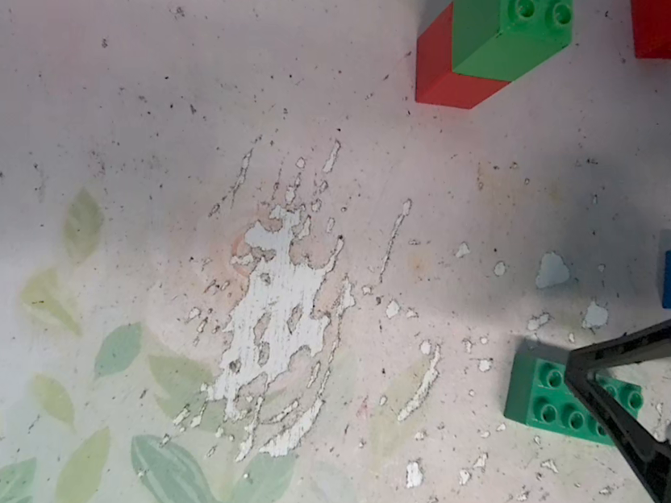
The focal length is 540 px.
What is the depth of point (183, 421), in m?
0.247
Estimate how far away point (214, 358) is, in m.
0.252
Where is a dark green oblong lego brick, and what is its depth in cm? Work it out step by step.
Position in the image: (512, 26)
Endpoints: (453, 13), (572, 15)
Span in pixels = √((572 - 453)² + (15 - 13)²) = 119 px
True span ≈ 4.8 cm
Distance = focal length × true span / span in pixels = 540 × 4.8 / 119 = 21.8 cm
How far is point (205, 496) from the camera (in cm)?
24.8
